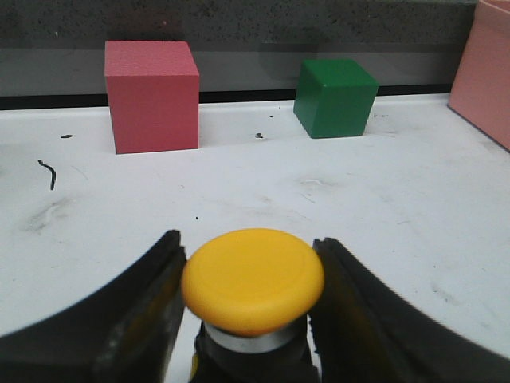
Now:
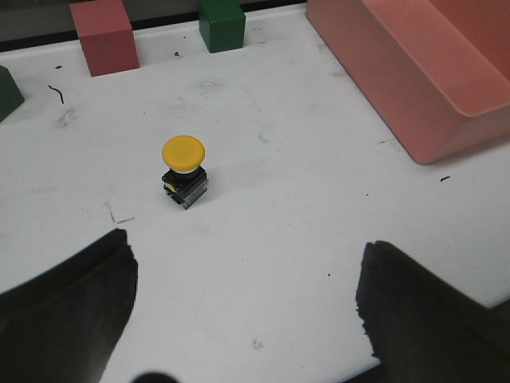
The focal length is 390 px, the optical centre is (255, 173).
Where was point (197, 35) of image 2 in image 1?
[290, 116]
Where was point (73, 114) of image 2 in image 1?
[63, 210]
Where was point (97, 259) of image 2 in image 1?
on the gripper
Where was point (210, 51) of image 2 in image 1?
[313, 136]
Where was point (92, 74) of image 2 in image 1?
[119, 150]
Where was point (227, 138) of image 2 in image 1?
hidden
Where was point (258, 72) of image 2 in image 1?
[396, 170]
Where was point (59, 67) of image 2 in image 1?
[67, 136]
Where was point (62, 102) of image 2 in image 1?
[51, 188]
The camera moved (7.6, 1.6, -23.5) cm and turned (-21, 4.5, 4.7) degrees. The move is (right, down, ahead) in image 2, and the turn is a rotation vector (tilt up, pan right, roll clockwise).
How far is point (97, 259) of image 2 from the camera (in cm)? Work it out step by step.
In image 1: it moves with the camera, so can't triangulate
Depth by eye ≈ 9.1 cm
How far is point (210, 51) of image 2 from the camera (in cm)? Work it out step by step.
In image 1: (313, 136)
Lens distortion: small
Corrected for the turn = (313, 136) rotated by (21, -4.5, -4.7) degrees = (277, -24)
Parallax in y = -24 - 51 = -75 px
Pixels from centre = -24 - 173 = -197 px
Depth = (focal length * move down - pixels from centre * move ahead) / parallax = (390 * 1.6 - (-197) * (-23.5)) / (-75) = (624 - 4629.5) / (-75) = -4005.5 / (-75) = 53.4 cm
